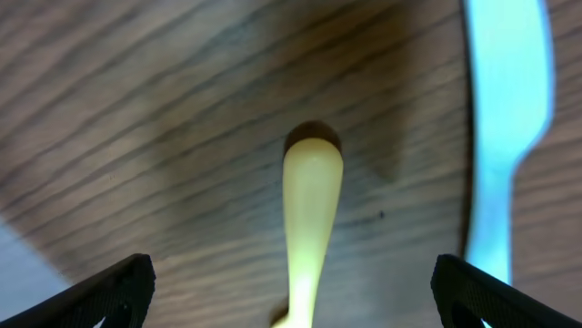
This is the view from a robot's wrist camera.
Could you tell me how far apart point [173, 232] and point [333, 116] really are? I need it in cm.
8.8
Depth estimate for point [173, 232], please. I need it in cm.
13.3
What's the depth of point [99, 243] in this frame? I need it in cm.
13.8
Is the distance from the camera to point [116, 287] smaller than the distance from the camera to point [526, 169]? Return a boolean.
True
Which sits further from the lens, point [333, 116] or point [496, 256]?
point [496, 256]
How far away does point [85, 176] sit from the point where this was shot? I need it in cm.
12.1
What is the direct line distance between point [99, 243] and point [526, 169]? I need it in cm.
18.5
